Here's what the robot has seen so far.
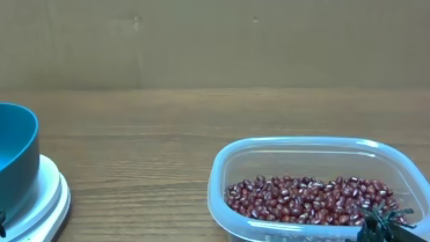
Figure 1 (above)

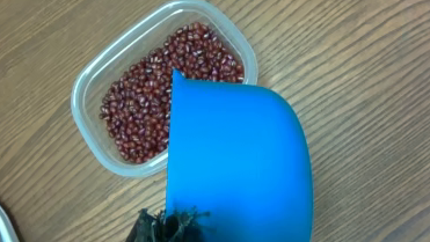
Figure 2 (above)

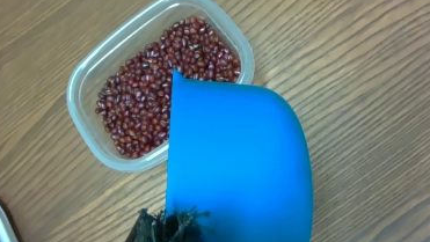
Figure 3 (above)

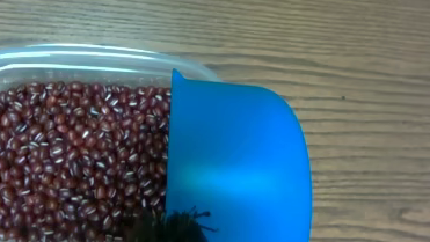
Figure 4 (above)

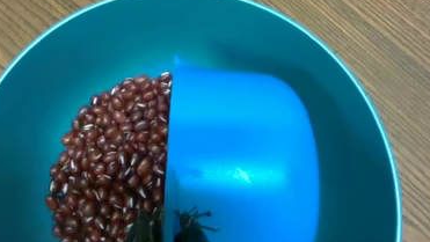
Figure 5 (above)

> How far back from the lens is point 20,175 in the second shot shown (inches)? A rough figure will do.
Approx. 16 inches.
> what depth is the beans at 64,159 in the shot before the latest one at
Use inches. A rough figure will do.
Approx. 8 inches.
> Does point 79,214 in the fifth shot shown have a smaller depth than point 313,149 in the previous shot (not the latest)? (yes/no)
Yes.
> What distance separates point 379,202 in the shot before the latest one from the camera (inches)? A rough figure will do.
Approx. 13 inches.
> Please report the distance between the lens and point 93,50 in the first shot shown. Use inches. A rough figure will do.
Approx. 24 inches.
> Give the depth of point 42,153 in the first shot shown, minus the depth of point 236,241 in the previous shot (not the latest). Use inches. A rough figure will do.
15 inches.
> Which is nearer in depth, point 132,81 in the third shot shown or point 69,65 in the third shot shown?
Point 132,81 in the third shot shown.
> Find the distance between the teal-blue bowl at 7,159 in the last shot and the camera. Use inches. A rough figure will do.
Approx. 6 inches.
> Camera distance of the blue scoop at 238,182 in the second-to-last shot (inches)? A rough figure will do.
Approx. 4 inches.
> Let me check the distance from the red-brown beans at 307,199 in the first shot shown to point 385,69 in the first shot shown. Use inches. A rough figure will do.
Approx. 15 inches.
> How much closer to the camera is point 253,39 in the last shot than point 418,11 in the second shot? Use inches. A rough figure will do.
7 inches.
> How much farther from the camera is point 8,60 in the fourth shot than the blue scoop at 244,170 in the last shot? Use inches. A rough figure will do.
3 inches.
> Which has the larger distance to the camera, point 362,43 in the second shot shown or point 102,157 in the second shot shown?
Point 362,43 in the second shot shown.
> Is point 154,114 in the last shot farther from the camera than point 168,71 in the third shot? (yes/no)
No.
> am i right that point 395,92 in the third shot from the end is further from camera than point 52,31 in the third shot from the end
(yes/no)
No.
